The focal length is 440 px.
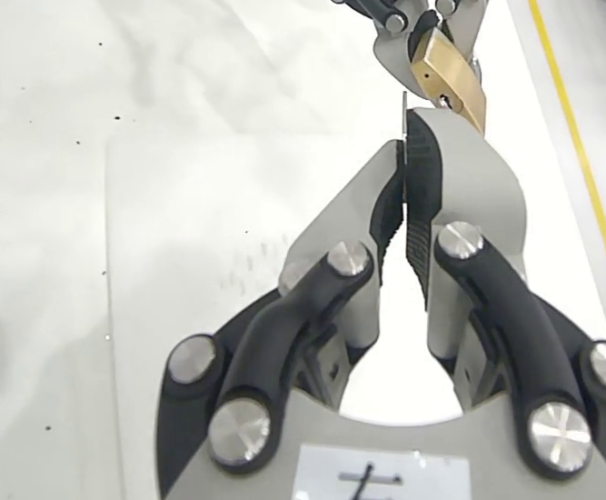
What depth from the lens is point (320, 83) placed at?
308 mm

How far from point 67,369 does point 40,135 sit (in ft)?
0.37

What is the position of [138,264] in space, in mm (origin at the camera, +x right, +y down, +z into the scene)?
(-83, 6, 251)

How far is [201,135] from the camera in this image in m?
0.27

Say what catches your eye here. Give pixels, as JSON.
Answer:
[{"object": "thin key", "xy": [405, 108]}]

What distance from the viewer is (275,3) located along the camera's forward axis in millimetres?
294

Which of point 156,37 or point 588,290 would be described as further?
point 588,290

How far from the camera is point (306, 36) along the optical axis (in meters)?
0.30

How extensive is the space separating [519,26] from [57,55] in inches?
85.84

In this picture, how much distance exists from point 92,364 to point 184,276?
0.188ft

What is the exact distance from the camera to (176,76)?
262 mm

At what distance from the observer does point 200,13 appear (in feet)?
0.88

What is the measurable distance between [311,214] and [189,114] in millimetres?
100

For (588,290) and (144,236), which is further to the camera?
(588,290)

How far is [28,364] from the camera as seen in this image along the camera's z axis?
230mm

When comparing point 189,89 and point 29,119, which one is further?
point 189,89

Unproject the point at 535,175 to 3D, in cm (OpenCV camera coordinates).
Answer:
(25.6, -7.6, 43.4)

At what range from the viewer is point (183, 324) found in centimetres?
25.9
